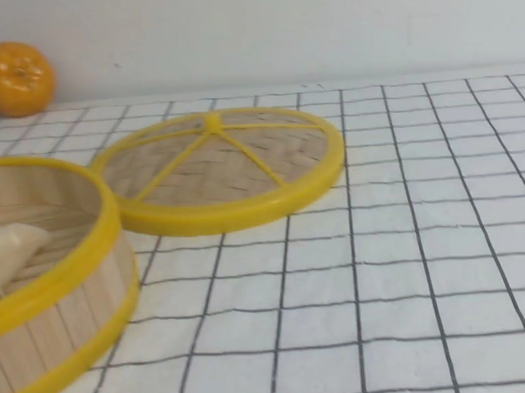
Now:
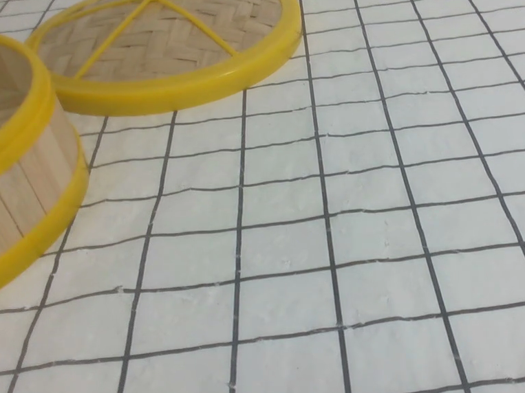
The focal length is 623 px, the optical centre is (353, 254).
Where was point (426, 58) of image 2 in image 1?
[458, 193]
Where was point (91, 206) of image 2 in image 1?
[139, 322]
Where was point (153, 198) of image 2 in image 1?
[197, 317]
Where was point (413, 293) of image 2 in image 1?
out of view
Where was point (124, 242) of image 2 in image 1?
[167, 359]
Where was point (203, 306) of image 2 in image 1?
out of view
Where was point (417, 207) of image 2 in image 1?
[447, 338]
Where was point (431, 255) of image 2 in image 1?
[459, 387]
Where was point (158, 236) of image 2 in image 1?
[200, 355]
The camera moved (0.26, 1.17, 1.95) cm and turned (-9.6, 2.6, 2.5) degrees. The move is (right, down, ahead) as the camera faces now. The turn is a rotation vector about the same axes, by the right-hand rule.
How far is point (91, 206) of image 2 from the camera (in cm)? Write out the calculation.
In image 1: (139, 322)
Lens distortion: small
With the camera's turn undone = (139, 322) rotated by (9.6, -2.6, -2.5) degrees = (109, 228)
Parallax in y = 228 - 206 = 22 px
Pixels from centre = 228 - 254 = -26 px
Depth = (focal length * move down - pixels from centre * move ahead) / parallax = (623 * 1.17 - (-26) * 1.95) / 22 = (728.91 - (-50.7)) / 22 = 779.61 / 22 = 35.4 cm
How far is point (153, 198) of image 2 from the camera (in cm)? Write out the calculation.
In image 1: (197, 317)
Lens distortion: small
With the camera's turn undone = (197, 317) rotated by (9.6, -2.6, -2.5) degrees = (168, 220)
Parallax in y = 220 - 198 = 22 px
Pixels from centre = 220 - 254 = -34 px
Depth = (focal length * move down - pixels from centre * move ahead) / parallax = (623 * 1.17 - (-34) * 1.95) / 22 = (728.91 - (-66.3)) / 22 = 795.21 / 22 = 36.1 cm
